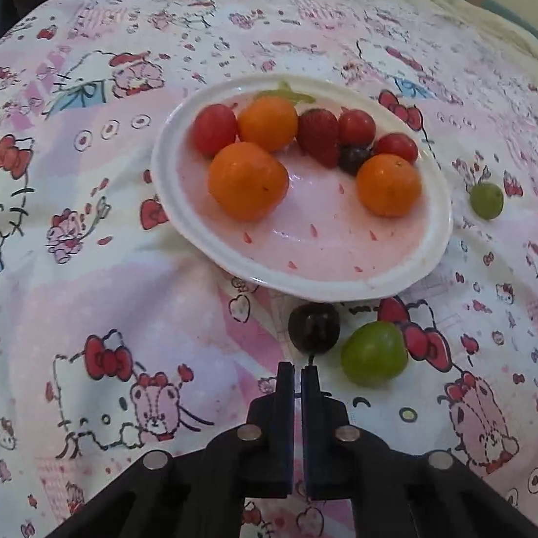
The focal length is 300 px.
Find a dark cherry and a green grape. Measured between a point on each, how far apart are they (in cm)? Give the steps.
Dark cherry: pixel (314, 326), depth ~ 14.0 cm
Green grape: pixel (373, 354), depth ~ 13.1 cm
Difference across the image ~ 2.9 cm
Depth difference = 14.0 - 13.1 = 0.9 cm
Distance = sqrt(difference across the image**2 + depth difference**2) = sqrt(2.9**2 + 0.9**2) = 3.0 cm
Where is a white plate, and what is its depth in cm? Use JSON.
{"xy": [176, 189], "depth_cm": 14.5}
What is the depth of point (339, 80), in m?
0.223
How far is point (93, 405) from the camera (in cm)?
10.5
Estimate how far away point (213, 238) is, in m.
0.141
